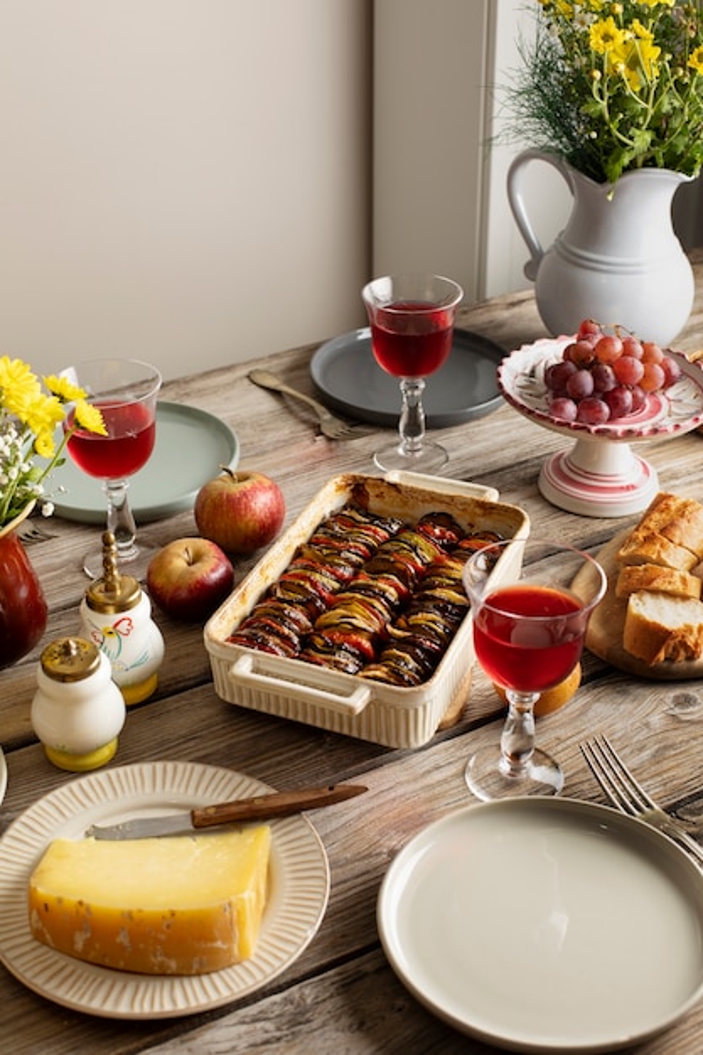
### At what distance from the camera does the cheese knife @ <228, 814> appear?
3.9 ft

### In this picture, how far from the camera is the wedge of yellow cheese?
3.6 ft

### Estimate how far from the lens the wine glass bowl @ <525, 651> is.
3.8 ft

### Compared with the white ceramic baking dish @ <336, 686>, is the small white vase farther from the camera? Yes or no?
yes

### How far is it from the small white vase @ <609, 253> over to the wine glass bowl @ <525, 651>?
2.1 ft

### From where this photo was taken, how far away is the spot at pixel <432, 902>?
3.8 ft

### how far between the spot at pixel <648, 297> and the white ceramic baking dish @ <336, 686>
2.1 ft

